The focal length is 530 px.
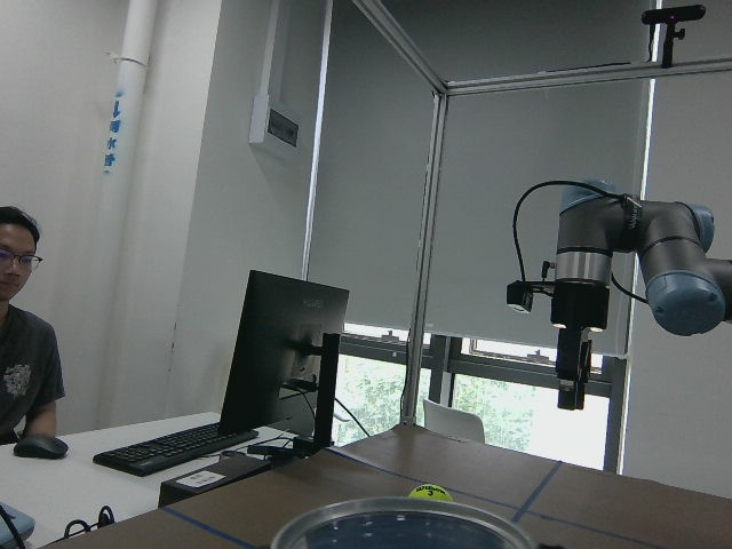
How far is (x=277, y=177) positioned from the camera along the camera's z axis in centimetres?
283.2

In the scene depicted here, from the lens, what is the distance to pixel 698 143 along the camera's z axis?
2177 mm

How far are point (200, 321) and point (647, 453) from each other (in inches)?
76.99

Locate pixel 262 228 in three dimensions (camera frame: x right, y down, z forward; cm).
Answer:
(-53.4, -25.1, 273.6)

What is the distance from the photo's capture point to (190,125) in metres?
2.37

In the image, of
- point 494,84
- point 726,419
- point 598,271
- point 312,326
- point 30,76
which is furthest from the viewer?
point 30,76

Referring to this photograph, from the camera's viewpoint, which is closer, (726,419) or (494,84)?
(494,84)

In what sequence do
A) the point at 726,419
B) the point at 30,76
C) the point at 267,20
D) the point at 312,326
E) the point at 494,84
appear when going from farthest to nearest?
the point at 267,20, the point at 30,76, the point at 726,419, the point at 494,84, the point at 312,326

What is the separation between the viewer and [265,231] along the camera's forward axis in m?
2.77

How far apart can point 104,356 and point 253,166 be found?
113.2cm

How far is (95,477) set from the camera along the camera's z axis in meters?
1.04

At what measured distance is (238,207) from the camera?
2.58 m

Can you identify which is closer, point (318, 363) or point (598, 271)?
point (598, 271)

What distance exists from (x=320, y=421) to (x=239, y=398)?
9.64 inches

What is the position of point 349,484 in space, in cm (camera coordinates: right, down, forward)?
(-2.8, 34.9, 89.3)

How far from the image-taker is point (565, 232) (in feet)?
2.42

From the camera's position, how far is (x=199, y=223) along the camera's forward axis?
2.36 meters

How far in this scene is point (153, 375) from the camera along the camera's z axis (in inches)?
89.90

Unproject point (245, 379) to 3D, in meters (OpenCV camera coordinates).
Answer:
(-0.229, 0.194, 1.006)

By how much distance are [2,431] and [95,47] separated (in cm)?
185.8

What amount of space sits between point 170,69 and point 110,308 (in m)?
1.14

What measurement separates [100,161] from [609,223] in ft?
8.08
